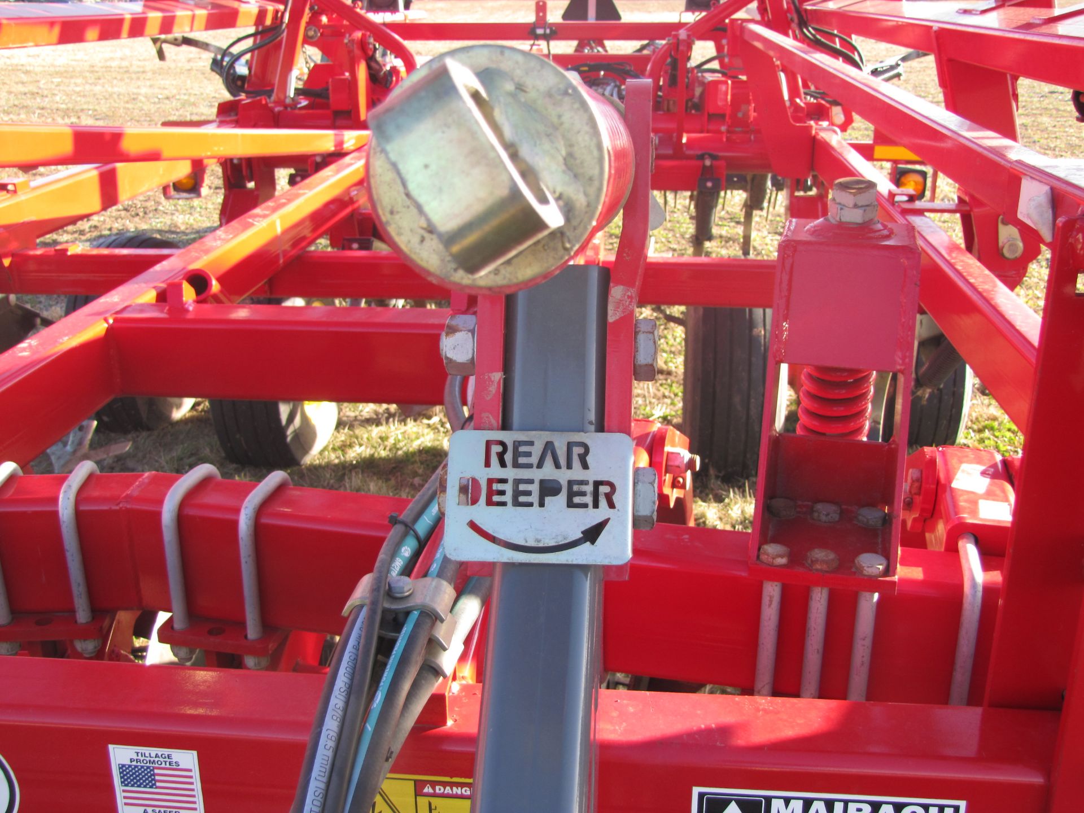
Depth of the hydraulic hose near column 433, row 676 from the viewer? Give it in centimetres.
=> 106.7
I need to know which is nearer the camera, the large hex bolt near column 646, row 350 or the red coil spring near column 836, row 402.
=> large hex bolt
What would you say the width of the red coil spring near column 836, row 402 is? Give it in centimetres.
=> 7.0
